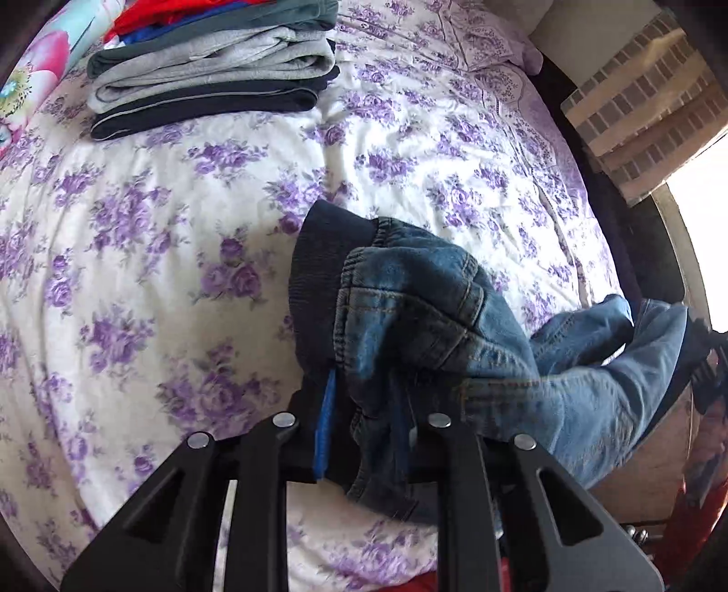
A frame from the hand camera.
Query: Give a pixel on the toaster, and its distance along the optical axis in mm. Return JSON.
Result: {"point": null, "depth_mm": null}
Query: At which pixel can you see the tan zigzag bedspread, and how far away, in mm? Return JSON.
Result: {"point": null, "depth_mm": null}
Query: what depth is point (572,219) at
(Unit: mm) Return JSON.
Result: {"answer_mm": 372}
